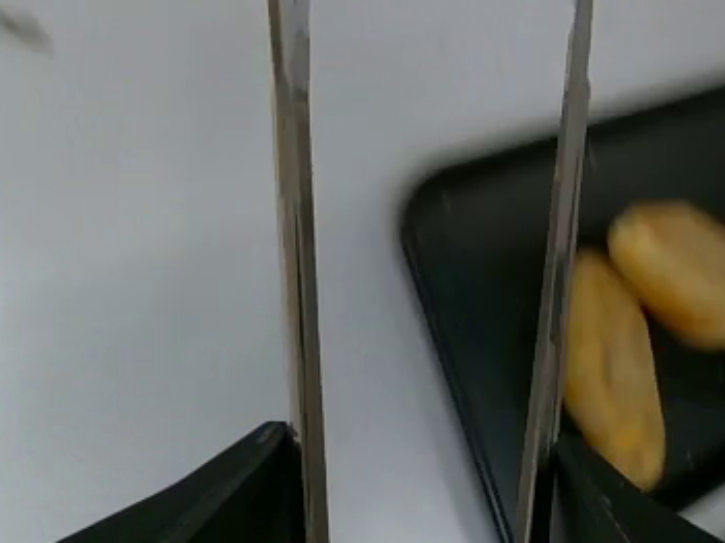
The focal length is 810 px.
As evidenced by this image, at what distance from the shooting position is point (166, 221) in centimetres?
38.1

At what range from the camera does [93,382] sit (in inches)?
14.26

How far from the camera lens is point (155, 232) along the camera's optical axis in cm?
37.9

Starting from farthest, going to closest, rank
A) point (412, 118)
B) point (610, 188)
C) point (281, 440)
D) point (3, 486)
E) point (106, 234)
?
1. point (610, 188)
2. point (412, 118)
3. point (106, 234)
4. point (3, 486)
5. point (281, 440)

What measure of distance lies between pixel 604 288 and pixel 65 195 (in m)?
0.266

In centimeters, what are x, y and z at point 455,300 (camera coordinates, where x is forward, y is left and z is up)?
(43.2, -5.0, -1.6)

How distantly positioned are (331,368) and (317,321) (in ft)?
0.081

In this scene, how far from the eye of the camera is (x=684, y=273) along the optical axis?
407 mm

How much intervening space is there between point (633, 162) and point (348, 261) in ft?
0.640

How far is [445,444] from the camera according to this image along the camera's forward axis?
1.389ft

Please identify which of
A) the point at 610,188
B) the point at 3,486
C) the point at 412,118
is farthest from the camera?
the point at 610,188

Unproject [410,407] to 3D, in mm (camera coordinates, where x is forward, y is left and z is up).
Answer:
(418, -25, -71)

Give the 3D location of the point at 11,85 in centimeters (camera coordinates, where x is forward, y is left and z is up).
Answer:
(36.2, 14.5, 7.6)

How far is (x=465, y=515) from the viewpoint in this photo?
1.394 feet

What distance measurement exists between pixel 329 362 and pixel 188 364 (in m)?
0.067

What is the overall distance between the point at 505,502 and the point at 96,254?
0.243 m

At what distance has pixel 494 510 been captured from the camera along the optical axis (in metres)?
0.413

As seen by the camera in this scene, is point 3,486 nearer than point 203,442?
Yes

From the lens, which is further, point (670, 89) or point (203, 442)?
point (670, 89)

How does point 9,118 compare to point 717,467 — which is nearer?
point 9,118

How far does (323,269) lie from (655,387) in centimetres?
20.1

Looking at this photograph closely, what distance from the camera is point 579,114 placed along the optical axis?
455 mm

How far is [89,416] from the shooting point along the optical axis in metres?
0.361
